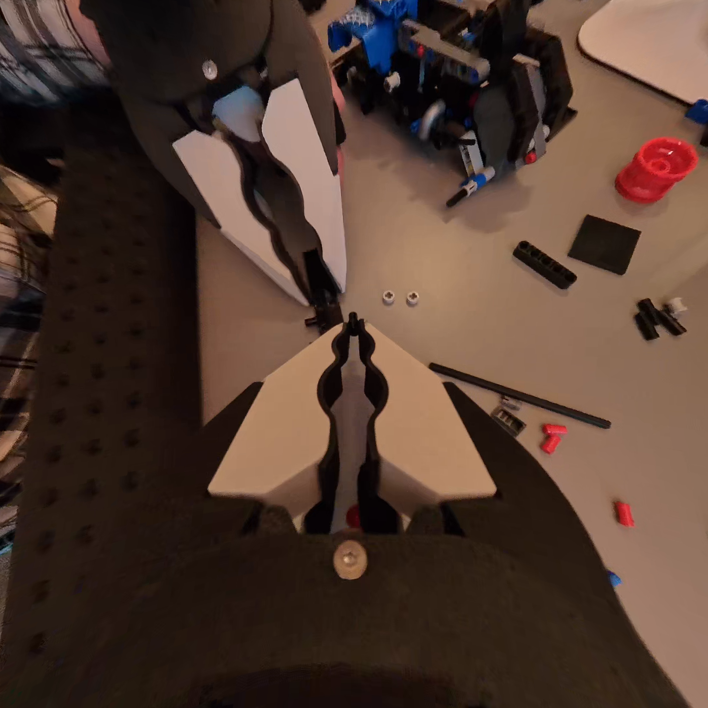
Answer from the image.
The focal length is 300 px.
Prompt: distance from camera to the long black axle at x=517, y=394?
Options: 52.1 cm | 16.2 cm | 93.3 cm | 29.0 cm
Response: 16.2 cm

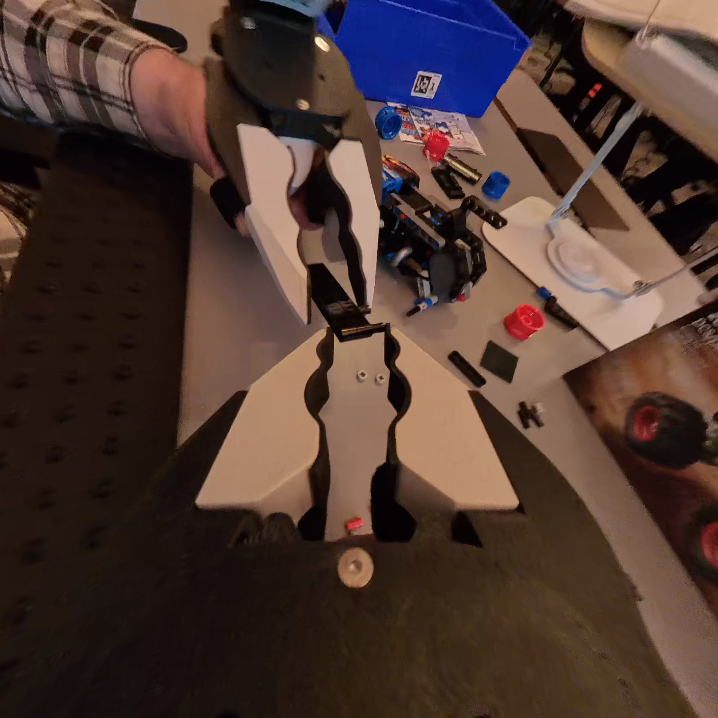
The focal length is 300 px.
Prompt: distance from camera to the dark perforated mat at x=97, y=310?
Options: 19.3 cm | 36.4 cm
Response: 19.3 cm

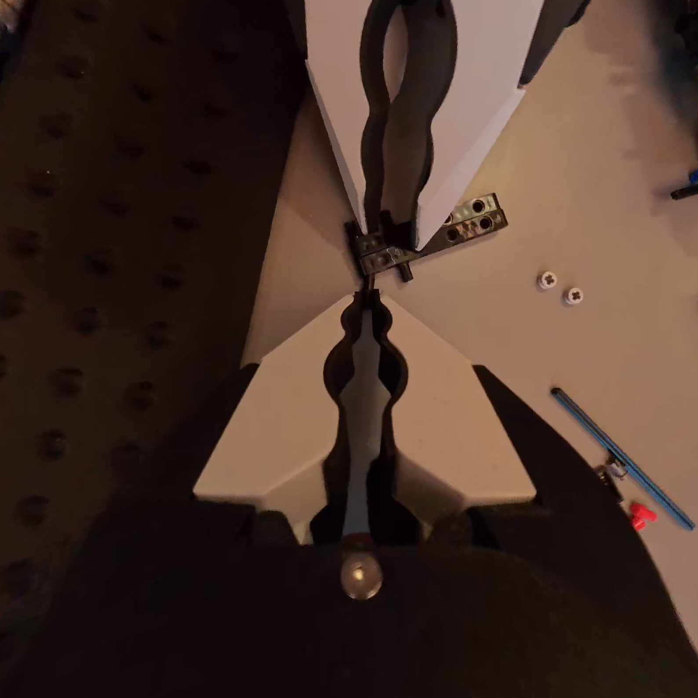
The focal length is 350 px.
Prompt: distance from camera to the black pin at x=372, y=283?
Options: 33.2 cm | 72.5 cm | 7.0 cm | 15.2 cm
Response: 15.2 cm

